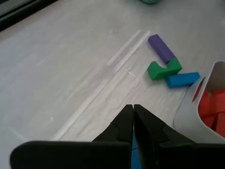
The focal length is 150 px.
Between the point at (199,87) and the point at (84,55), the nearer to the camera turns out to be the point at (199,87).
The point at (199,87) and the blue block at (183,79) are 49 mm apart.
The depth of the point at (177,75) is 322 mm.
